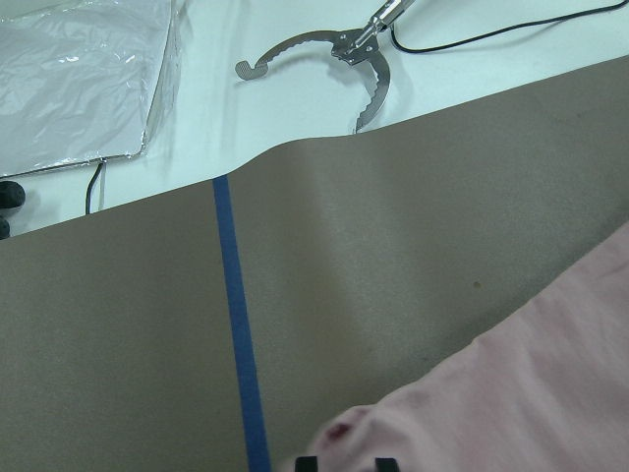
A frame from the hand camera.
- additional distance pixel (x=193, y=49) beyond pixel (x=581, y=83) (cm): 27.1
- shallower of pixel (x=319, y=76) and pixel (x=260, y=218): pixel (x=260, y=218)
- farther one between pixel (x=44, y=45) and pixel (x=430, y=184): pixel (x=44, y=45)
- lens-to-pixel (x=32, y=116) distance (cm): 52.9
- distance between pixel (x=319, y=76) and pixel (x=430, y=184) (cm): 26.9
